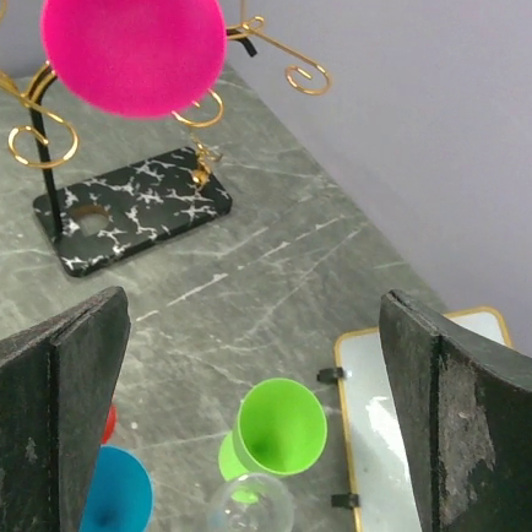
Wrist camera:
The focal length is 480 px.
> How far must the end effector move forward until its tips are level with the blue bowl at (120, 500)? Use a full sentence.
The approach depth from the fingertips to the blue bowl is about 10 mm.
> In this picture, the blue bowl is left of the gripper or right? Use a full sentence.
With the gripper as reference, the blue bowl sits to the left.
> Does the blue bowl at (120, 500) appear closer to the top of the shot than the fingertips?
No.
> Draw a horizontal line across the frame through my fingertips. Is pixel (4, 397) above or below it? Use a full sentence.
In the frame, pixel (4, 397) is below the fingertips.
